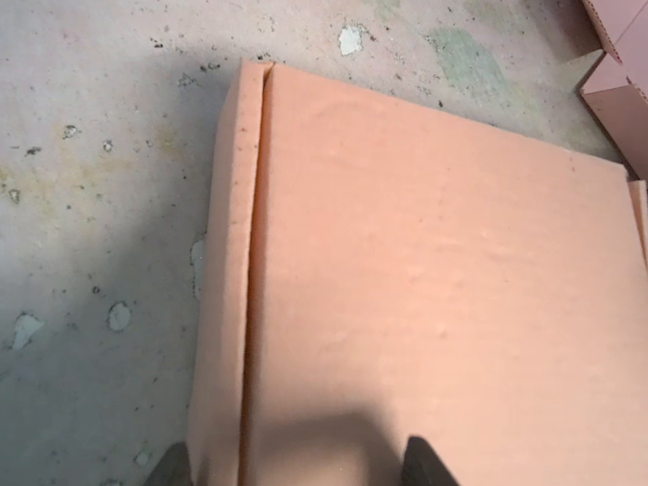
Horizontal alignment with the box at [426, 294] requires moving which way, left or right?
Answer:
Right.
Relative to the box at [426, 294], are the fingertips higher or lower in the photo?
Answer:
Lower.
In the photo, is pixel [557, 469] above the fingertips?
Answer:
No.
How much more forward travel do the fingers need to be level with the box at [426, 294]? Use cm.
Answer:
About 3.0 cm.
